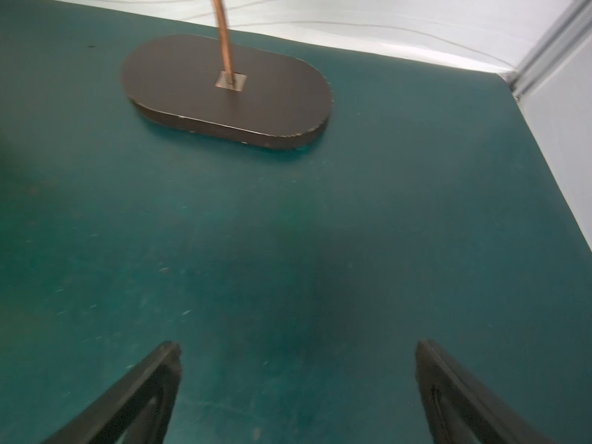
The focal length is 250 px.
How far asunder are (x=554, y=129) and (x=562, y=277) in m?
0.215

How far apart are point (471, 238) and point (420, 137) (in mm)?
123

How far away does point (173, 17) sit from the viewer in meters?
0.341

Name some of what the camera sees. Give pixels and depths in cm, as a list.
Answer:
- dark metal stand [230,88]: 26.1 cm

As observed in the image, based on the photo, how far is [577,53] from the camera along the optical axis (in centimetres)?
32.6

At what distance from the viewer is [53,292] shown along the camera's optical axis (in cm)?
17.6

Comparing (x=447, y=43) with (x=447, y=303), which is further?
(x=447, y=43)

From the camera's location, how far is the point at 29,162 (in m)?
0.214

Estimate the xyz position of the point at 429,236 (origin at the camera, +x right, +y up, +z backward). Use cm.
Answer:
(12.7, -1.3, -24.0)

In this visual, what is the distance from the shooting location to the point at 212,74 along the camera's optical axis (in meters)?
0.266

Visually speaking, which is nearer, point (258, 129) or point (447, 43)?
point (258, 129)

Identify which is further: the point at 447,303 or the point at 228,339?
the point at 447,303

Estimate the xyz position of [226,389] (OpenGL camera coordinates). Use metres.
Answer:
(-0.047, -0.105, -0.168)

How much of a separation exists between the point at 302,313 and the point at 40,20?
1.472ft

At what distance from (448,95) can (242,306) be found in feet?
1.198

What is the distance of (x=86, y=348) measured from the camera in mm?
165

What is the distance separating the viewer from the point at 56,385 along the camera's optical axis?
0.155 meters

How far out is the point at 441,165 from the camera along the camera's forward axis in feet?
0.925
